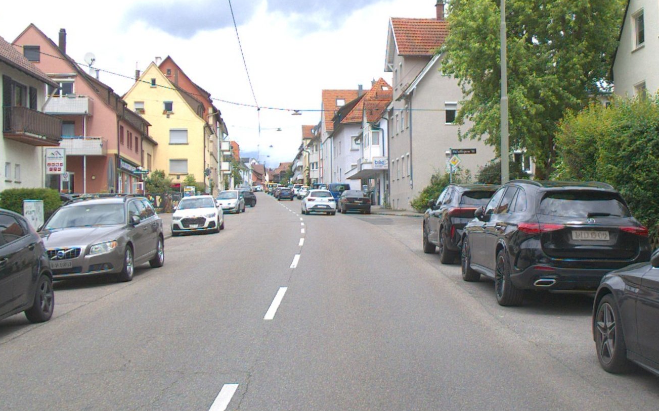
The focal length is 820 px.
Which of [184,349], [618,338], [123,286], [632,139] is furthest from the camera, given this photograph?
[632,139]

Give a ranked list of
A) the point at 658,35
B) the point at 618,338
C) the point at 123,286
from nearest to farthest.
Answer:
the point at 618,338
the point at 123,286
the point at 658,35

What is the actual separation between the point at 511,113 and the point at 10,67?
19.4 m

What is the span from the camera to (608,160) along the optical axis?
1839cm

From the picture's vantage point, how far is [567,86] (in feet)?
108

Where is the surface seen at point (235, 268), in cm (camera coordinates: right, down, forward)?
(-177, 114, 1570)

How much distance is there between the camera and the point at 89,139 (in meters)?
58.3

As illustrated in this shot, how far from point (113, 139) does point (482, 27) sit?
35.6m

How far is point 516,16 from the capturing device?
36781mm

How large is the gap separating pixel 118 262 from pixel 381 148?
2050 inches

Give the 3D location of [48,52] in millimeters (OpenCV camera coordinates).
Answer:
(-20169, -10574, 60259)

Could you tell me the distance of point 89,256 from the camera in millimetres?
14209

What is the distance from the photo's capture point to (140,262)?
1580cm

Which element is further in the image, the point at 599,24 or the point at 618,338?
the point at 599,24

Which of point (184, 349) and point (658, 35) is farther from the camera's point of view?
point (658, 35)

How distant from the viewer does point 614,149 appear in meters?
18.1

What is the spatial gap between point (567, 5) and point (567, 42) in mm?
1545

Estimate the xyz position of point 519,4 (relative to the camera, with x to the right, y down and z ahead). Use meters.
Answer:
(7.76, -7.84, 32.71)

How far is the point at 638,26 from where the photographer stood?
107 feet

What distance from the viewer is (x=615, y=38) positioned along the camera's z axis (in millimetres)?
33867

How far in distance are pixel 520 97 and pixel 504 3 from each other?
12.0 ft

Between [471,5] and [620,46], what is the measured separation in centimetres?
655

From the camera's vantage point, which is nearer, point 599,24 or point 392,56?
point 599,24
